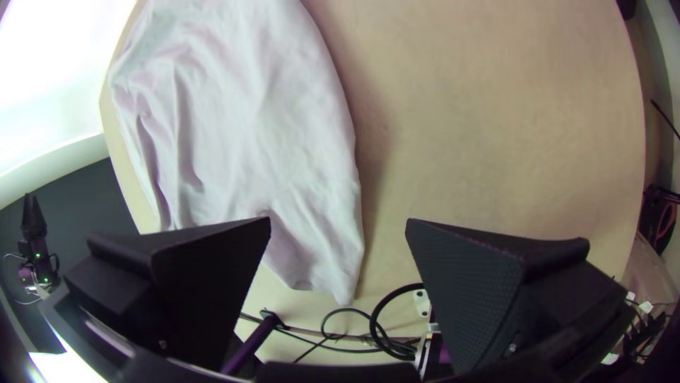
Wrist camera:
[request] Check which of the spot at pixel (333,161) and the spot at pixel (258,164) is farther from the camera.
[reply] the spot at pixel (258,164)
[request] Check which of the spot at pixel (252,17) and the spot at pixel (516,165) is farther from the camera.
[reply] the spot at pixel (252,17)
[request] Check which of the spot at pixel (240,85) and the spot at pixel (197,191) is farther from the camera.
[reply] the spot at pixel (197,191)
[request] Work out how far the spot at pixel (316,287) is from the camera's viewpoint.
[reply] 29 centimetres
